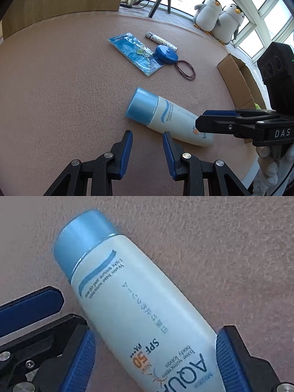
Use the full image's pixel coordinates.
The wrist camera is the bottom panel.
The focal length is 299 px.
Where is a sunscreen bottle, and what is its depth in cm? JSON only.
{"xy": [143, 331], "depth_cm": 13.3}
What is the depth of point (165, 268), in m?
0.167
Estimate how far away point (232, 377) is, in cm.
9.1
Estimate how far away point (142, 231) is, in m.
0.181
